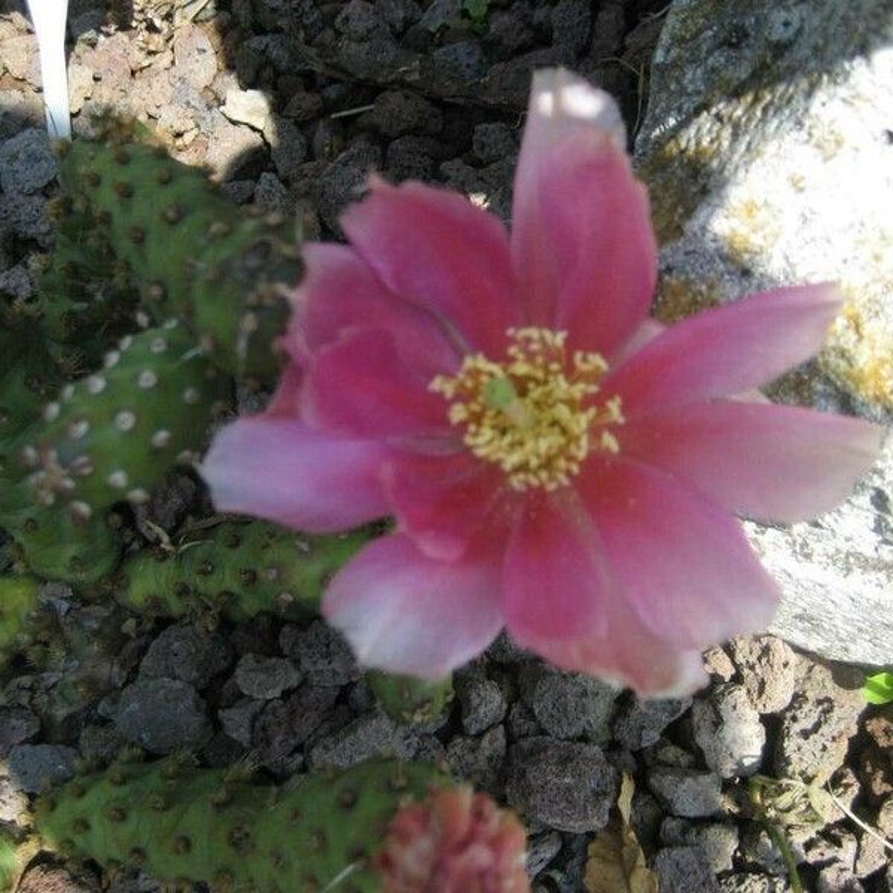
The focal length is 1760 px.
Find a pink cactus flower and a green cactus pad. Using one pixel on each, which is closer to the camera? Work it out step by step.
Pink cactus flower: pixel (538, 421), depth ≈ 21.8 cm
Green cactus pad: pixel (235, 825), depth ≈ 25.8 cm
Compare the depths: 21.8 < 25.8
Answer: pink cactus flower
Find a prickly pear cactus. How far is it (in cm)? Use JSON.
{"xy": [191, 246], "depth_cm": 22.1}
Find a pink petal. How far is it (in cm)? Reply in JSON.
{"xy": [581, 216], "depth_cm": 20.9}
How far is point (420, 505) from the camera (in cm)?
20.6
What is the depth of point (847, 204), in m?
0.245
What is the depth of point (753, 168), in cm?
24.9
